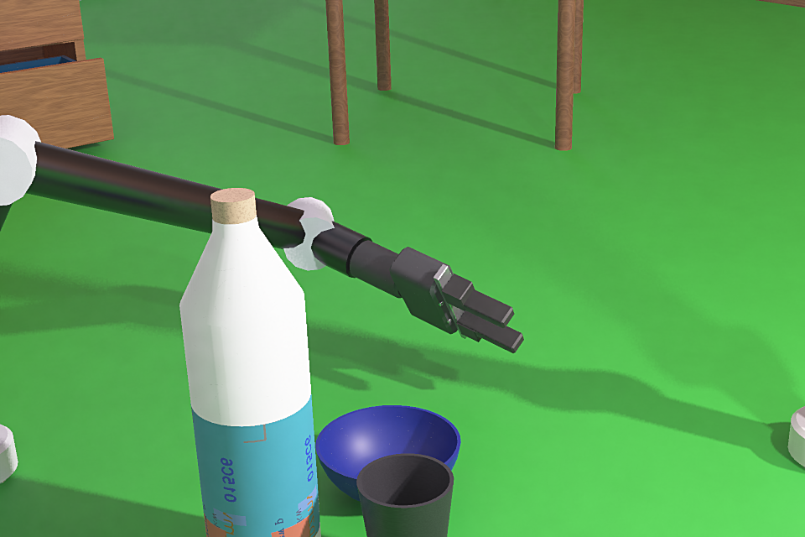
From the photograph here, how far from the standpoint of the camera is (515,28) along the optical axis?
2844 mm

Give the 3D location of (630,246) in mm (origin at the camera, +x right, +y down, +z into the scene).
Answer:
(299, -29, 1500)

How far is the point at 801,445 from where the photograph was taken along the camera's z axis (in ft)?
3.29

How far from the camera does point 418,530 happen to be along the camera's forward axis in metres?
0.82

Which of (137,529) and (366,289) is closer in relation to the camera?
(137,529)

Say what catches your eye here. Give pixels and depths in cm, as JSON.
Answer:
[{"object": "bottle", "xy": [249, 382], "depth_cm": 78.9}]

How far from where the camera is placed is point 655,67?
95.27 inches

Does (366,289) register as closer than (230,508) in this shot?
No

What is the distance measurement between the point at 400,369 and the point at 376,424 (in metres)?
0.17

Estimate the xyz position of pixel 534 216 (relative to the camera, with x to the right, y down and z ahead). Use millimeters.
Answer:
(186, -73, 1612)

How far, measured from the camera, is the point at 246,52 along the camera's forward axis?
105.71 inches

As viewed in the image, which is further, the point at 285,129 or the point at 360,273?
the point at 285,129

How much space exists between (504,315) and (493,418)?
0.379 feet

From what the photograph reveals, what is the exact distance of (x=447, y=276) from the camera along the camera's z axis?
1069 mm

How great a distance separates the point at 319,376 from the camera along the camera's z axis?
119.4 cm

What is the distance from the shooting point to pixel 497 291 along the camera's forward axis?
4.525 feet

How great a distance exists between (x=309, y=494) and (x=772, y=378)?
1.780 ft

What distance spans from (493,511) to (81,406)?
44.6cm
